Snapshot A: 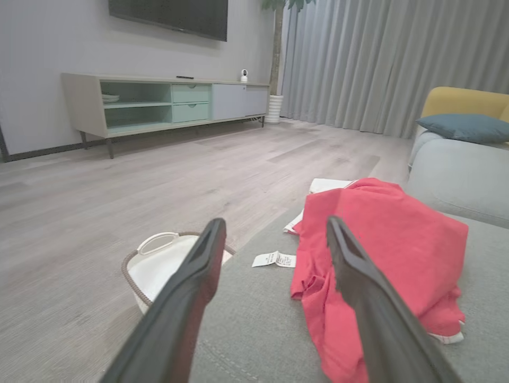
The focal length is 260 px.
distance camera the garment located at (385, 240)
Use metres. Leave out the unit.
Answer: 0.28
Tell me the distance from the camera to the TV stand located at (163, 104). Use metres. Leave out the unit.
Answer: 2.00
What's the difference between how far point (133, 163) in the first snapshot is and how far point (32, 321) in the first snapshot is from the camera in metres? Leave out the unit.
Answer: 1.10
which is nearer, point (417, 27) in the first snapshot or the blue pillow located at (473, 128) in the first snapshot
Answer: blue pillow located at (473, 128) in the first snapshot
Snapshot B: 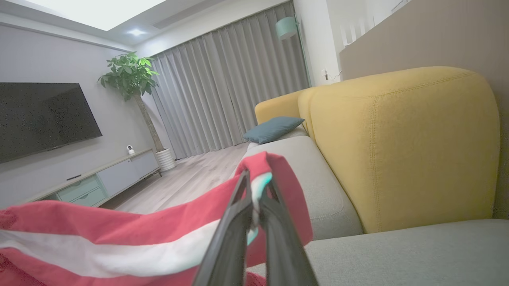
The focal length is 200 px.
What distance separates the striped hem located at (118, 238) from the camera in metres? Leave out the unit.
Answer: 0.14
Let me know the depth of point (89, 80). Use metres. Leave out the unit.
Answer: 2.63
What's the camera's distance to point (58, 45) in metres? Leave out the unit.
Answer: 2.29
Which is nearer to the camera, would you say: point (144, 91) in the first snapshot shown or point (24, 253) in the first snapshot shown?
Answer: point (24, 253) in the first snapshot shown
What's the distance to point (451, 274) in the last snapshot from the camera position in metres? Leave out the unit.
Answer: 0.29
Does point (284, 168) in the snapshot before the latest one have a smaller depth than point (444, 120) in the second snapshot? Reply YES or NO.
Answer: NO.
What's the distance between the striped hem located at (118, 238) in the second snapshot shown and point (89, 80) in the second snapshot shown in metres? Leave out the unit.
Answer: 3.50
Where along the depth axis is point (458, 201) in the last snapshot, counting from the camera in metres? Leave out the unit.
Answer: 0.45
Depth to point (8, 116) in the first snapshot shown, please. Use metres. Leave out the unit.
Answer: 1.55
